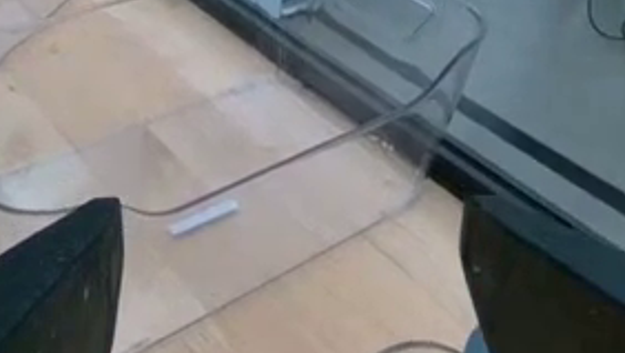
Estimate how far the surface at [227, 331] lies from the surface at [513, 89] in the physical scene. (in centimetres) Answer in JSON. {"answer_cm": 186.1}
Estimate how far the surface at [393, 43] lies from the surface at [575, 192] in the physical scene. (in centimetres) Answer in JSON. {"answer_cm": 143.8}
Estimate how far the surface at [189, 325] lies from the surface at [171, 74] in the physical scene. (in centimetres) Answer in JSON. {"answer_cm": 21.1}
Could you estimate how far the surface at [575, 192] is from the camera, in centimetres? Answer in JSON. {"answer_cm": 175.4}
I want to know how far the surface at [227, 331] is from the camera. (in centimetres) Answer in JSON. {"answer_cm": 33.4}
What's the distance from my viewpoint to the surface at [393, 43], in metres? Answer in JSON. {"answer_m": 0.430}
